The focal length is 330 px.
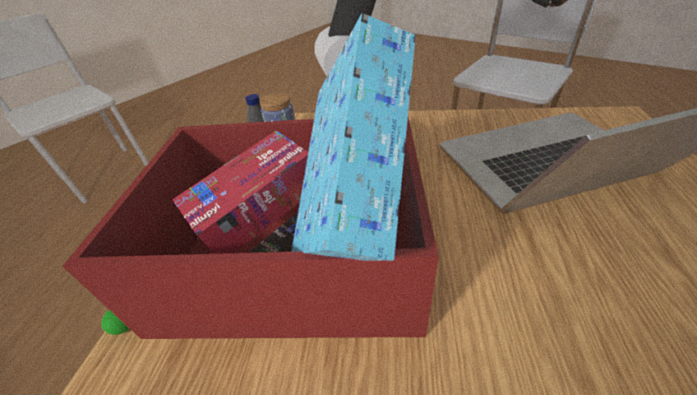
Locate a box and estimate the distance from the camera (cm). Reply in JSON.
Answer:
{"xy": [246, 193], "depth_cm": 40.8}

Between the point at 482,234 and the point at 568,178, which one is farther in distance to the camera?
the point at 482,234

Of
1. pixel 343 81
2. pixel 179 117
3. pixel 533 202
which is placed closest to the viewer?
pixel 343 81

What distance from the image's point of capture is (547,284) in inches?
18.77

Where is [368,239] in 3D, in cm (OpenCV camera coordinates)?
(1.7, 3.4, 27.1)

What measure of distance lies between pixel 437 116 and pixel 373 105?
629 mm

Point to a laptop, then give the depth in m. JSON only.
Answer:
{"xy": [579, 168], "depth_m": 0.470}

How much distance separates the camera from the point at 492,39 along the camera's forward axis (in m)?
1.729

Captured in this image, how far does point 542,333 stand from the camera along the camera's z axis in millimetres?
425

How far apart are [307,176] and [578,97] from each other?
2.613 meters

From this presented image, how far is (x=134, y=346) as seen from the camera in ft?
1.503

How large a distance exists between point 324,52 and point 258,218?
40.5 centimetres

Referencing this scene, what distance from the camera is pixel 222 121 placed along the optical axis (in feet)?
8.127

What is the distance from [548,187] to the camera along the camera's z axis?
0.514 meters

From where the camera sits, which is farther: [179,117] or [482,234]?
[179,117]

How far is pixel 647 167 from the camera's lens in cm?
58.2

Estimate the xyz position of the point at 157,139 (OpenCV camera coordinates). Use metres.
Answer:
(-1.372, -0.416, 2.348)

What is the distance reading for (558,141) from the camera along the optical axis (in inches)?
28.31

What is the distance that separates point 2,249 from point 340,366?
2.093m
